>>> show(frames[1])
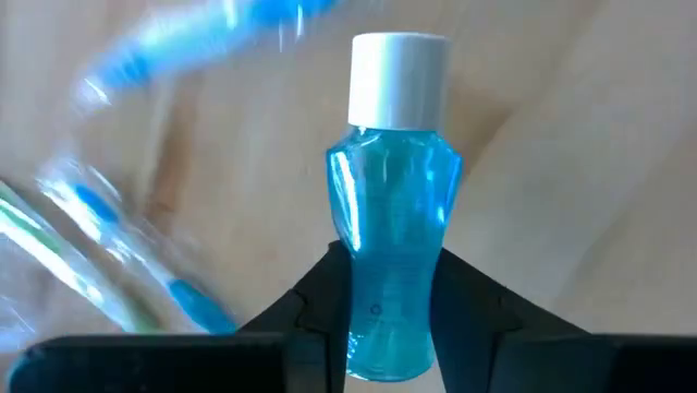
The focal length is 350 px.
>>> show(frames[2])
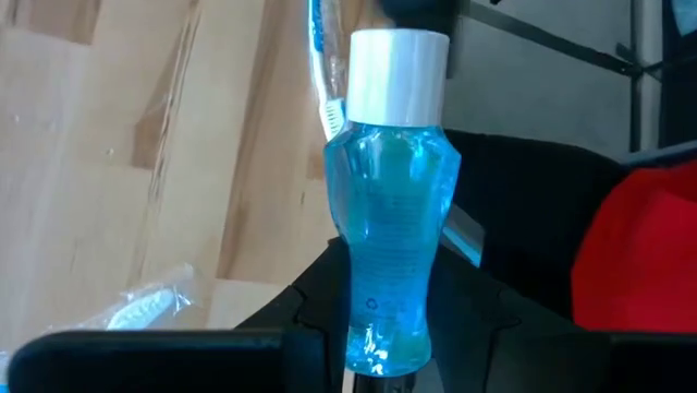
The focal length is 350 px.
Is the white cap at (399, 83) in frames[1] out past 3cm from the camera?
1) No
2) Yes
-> 2) Yes
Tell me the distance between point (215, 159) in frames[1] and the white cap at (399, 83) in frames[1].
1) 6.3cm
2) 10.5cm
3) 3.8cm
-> 2) 10.5cm
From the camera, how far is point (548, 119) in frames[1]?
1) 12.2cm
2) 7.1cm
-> 1) 12.2cm
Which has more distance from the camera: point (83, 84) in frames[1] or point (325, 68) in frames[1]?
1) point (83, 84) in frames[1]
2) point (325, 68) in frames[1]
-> 1) point (83, 84) in frames[1]
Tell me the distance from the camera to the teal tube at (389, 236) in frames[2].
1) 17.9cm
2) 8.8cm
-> 2) 8.8cm
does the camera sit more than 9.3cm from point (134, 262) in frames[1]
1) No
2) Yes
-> 2) Yes
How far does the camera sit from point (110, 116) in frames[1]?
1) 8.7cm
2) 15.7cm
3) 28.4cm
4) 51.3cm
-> 2) 15.7cm
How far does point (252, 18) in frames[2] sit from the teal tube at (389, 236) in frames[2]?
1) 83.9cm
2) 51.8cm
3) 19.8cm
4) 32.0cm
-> 3) 19.8cm
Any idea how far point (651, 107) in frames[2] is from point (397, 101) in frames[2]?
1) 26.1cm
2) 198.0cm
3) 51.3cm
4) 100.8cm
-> 2) 198.0cm
